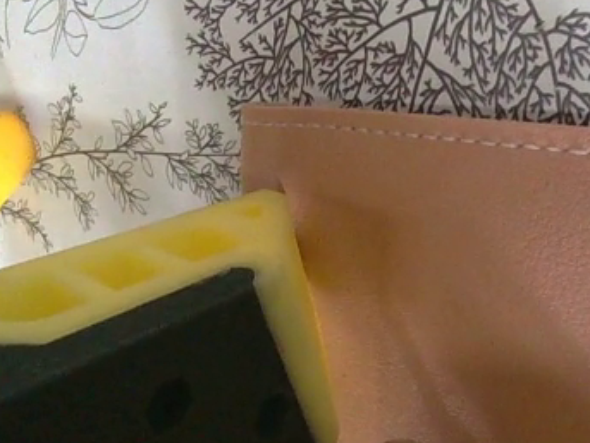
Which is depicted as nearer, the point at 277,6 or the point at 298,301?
the point at 298,301

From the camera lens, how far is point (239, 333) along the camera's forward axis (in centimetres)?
7.6

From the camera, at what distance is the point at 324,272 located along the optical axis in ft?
0.370

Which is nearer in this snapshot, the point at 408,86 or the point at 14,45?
the point at 408,86

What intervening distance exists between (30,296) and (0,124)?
111 millimetres

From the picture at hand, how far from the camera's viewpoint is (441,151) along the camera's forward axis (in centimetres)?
9.3

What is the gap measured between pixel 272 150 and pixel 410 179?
0.026 m

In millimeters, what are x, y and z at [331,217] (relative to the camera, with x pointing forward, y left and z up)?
(109, -6, 1)

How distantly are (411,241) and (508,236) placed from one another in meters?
0.016

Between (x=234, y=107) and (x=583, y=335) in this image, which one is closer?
(x=583, y=335)

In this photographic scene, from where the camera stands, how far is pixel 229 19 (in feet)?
0.415

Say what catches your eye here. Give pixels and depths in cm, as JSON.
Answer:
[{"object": "card holder", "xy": [515, 280], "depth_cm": 9.0}]

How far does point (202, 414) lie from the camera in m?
0.074

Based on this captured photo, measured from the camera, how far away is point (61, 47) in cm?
16.4

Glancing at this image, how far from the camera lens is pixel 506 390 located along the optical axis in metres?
0.095

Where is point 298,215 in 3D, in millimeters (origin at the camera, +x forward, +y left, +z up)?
(113, -1, 1)

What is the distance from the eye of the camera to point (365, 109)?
111 millimetres

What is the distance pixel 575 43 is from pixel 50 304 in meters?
0.072
